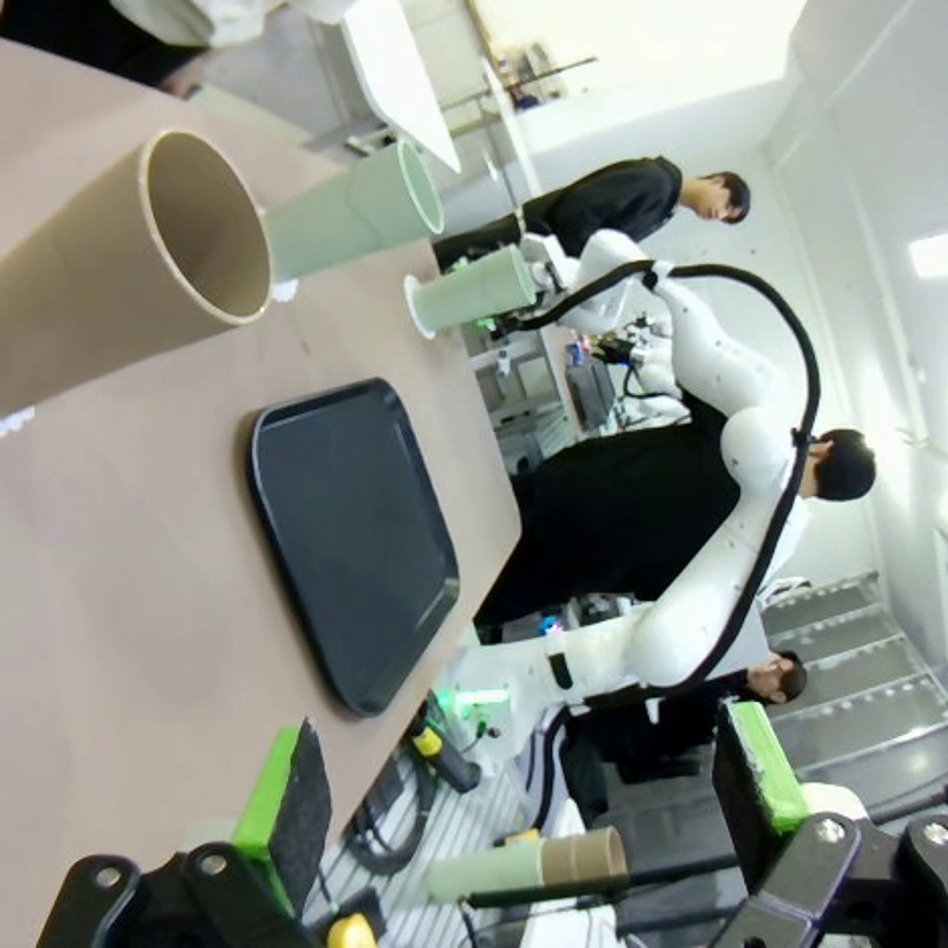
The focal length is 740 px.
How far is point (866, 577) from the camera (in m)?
5.026
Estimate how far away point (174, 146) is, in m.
0.265
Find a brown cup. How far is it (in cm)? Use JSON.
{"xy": [97, 283], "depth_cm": 24.1}
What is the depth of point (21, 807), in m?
0.265
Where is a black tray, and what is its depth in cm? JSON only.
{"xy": [356, 535], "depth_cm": 65.6}
